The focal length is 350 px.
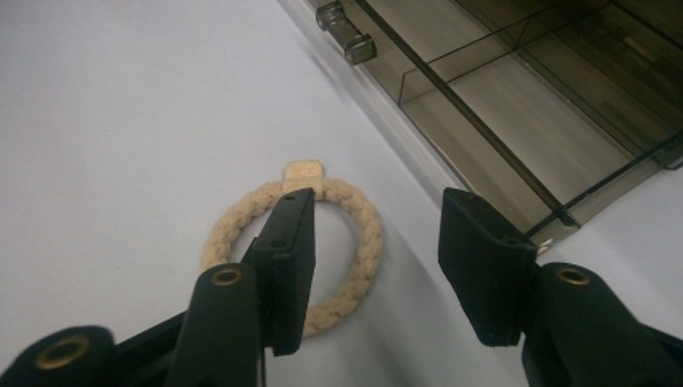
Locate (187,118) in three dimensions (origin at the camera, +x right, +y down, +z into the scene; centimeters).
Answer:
(-6.4, -3.1, 14.6)

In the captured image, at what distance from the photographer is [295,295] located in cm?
6.5

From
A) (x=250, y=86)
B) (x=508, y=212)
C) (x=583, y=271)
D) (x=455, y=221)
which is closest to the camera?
(x=583, y=271)

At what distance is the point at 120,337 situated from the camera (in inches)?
4.11

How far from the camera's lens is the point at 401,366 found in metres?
0.103

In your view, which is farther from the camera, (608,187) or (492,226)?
(608,187)

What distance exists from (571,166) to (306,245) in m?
0.114

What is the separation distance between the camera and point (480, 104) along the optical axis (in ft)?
0.491

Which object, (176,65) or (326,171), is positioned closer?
(326,171)

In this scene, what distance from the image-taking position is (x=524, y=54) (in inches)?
6.39

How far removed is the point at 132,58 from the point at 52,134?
4.9 cm

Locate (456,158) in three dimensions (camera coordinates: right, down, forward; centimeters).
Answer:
(4.3, -1.3, 13.1)

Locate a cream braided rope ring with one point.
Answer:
(364, 234)

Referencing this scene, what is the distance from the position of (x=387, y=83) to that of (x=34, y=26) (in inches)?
6.82

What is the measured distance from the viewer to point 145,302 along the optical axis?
0.110 meters

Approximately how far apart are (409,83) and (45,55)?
166 millimetres

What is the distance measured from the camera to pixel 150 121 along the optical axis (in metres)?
0.144

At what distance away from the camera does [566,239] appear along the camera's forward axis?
0.124m
